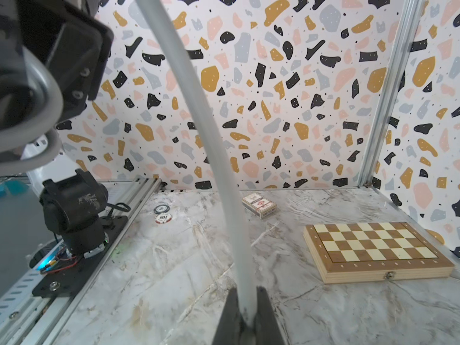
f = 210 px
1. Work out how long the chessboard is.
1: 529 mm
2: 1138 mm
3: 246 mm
3
